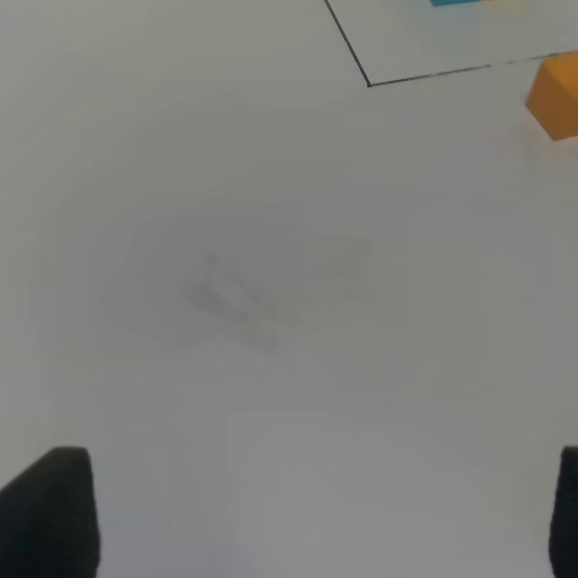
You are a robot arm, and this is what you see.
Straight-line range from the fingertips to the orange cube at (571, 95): 41.3 cm.
